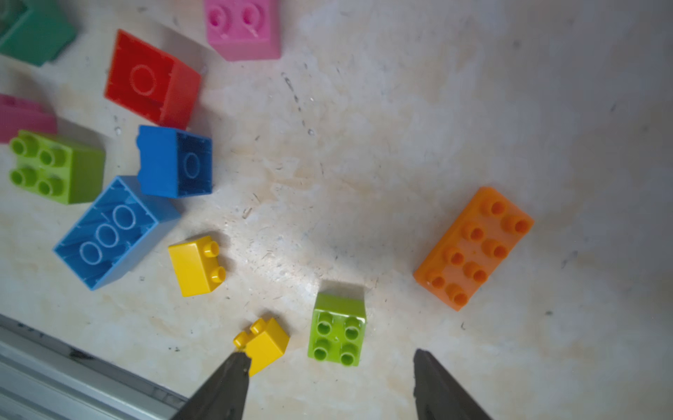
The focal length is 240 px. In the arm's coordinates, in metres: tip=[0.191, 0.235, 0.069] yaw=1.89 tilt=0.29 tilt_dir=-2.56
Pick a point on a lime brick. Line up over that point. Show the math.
Lime brick: pixel (336, 329)
Where the gripper would land: (339, 298)
Offset right in the image ≈ 0.000 m
Offset up in the image ≈ -0.014 m
Image right, in the arm's axes = (cos(yaw), sin(yaw)) = (cos(1.89), sin(1.89)) = (-0.314, 0.949)
Image up, in the arm's axes = (-sin(yaw), cos(yaw)) = (-0.949, -0.314)
Move = offset right * image right + offset up * image up = 0.000 * (-0.314, 0.949) + (-0.014) * (-0.949, -0.314) = (0.013, 0.004) m
Target = tip + move = (0.191, 0.235) + (0.013, 0.004) = (0.204, 0.239) m
Length of the move = sqrt(0.013^2 + 0.004^2) = 0.014 m
Lined up to begin with (within 0.02 m)? 0.014 < 0.02, so yes
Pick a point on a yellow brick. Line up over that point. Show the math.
Yellow brick: pixel (263, 344)
Where the gripper would land: (339, 298)
Offset right in the image ≈ -0.047 m
Offset up in the image ≈ -0.030 m
Image right, in the arm's axes = (cos(yaw), sin(yaw)) = (cos(1.89), sin(1.89)) = (-0.314, 0.949)
Image up, in the arm's axes = (-sin(yaw), cos(yaw)) = (-0.949, -0.314)
Move = offset right * image right + offset up * image up = -0.047 * (-0.314, 0.949) + (-0.030) * (-0.949, -0.314) = (0.043, -0.035) m
Target = tip + move = (0.191, 0.235) + (0.043, -0.035) = (0.234, 0.200) m
Length of the move = sqrt(0.043^2 + (-0.035)^2) = 0.055 m
Lined up to begin with (within 0.02 m)? 0.055 >= 0.02, so no
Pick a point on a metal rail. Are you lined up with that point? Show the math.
Metal rail: pixel (54, 382)
Where the gripper would land: (339, 298)
Offset right in the image ≈ -0.223 m
Offset up in the image ≈ -0.083 m
Image right, in the arm's axes = (cos(yaw), sin(yaw)) = (cos(1.89), sin(1.89)) = (-0.314, 0.949)
Image up, in the arm's axes = (-sin(yaw), cos(yaw)) = (-0.949, -0.314)
Move = offset right * image right + offset up * image up = -0.223 * (-0.314, 0.949) + (-0.083) * (-0.949, -0.314) = (0.149, -0.186) m
Target = tip + move = (0.191, 0.235) + (0.149, -0.186) = (0.340, 0.049) m
Length of the move = sqrt(0.149^2 + (-0.186)^2) = 0.238 m
Lined up (within 0.02 m)? 0.238 >= 0.02, so no
